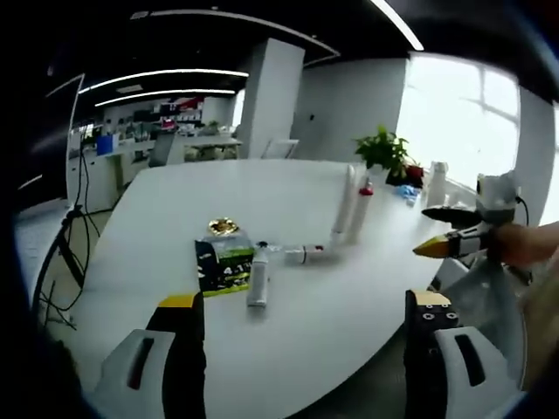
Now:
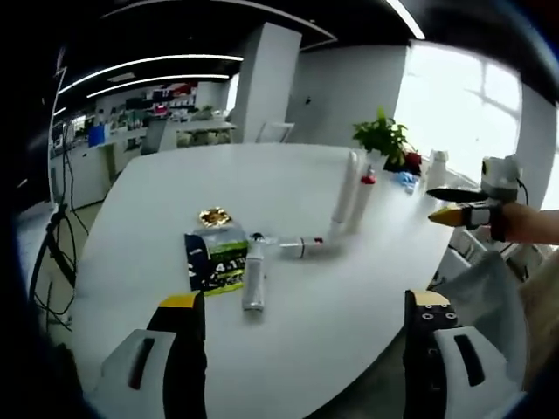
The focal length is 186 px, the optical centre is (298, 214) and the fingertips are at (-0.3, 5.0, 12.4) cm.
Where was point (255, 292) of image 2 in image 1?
[259, 291]
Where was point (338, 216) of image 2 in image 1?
[338, 226]
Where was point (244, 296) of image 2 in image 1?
[248, 294]
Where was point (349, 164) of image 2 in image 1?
[347, 178]
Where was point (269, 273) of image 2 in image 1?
[273, 276]
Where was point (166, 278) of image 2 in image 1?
[173, 279]
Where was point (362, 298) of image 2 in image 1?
[360, 301]
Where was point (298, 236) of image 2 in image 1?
[300, 244]
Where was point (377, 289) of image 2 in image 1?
[375, 293]
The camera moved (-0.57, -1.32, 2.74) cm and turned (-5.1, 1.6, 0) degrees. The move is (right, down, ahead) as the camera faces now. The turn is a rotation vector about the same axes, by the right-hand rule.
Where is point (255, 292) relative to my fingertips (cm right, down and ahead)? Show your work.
Same point in image 1: (259, 291)
Lens distortion: small
Without the rotation = (259, 291) rotated by (5.1, -1.6, 0) degrees = (255, 273)
Disparity in y = 273 - 292 = -19 px
Pixels from centre = 273 - 214 = 59 px
Depth = (focal length × move down - pixels from centre × move ahead) / disparity = (186 × (-1.32) - 59 × 2.74) / (-19) = (-245.52 - 161.66) / (-19) = -407.18 / (-19) = 21.4 cm
Right of the camera ≈ -5.5 cm
Down from the camera ≈ 9.9 cm
Offset = (right, down, depth) - fingertips = (-5.5, 9.9, 21.4) - (-0.3, 5.0, 12.4) = (-5.2, 4.9, 9.0) cm
Between the fingers? no
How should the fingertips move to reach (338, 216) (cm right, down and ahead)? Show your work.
Same point in image 1: (338, 226)
Lens distortion: small
Without the rotation = (338, 226) rotated by (5.1, -1.6, 0) degrees = (333, 209)
Disparity in y = 209 - 216 = -7 px, too small to triangulate
Depth by eye ≈ 37.5 cm
Right of the camera ≈ 8.2 cm
Down from the camera ≈ 0.3 cm
Offset = (right, down, depth) - fingertips = (8.2, 0.3, 37.5) - (-0.3, 5.0, 12.4) = (8.5, -4.7, 25.1) cm
Between the fingers? no
